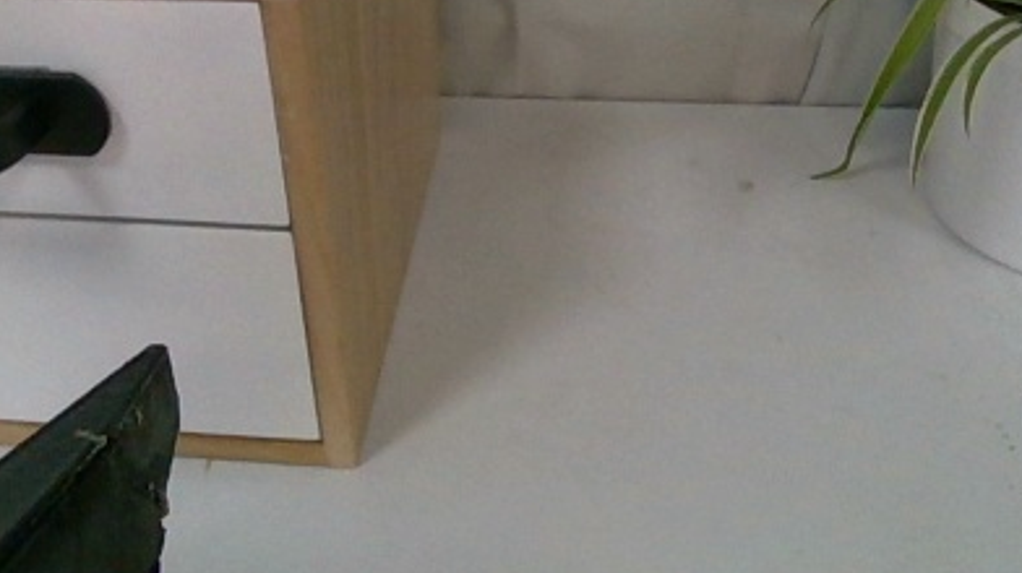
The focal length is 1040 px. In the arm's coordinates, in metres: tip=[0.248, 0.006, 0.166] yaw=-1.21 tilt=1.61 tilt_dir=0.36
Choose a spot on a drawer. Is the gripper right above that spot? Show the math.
Drawer: pixel (189, 89)
Spot straight below the gripper: below the picture
Gap right in the picture ≈ -0.102 m
Gap up in the picture ≈ 0.200 m
Picture right, in the arm's axes = (cos(yaw), sin(yaw)) = (cos(-1.21), sin(-1.21)) = (0.353, -0.936)
Picture up, in the arm's axes = (-sin(yaw), cos(yaw)) = (0.936, 0.353)
Move = gap right × picture right + gap up × picture up = -0.102 × (0.353, -0.936) + 0.200 × (0.936, 0.353) = (0.151, 0.166) m
Goal = tip + move = (0.248, 0.006) + (0.151, 0.166) = (0.399, 0.172) m
Distance to move = √(0.151² + 0.166²) = 0.224 m
Lined up (within 0.02 m)? 0.224 ≥ 0.02, so no
